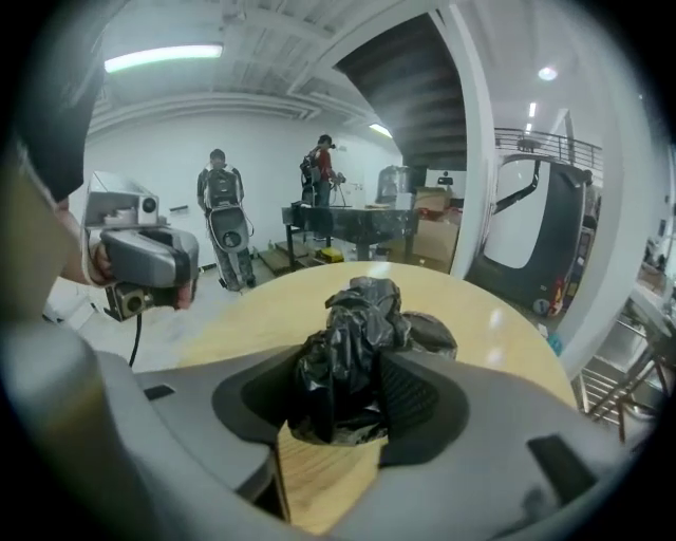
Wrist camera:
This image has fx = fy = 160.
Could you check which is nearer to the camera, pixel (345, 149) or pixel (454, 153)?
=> Pixel (454, 153).
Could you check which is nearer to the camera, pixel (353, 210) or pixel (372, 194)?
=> Pixel (353, 210).
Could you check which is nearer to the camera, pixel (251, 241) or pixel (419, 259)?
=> Pixel (419, 259).
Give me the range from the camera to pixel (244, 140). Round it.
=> 1.9 m.
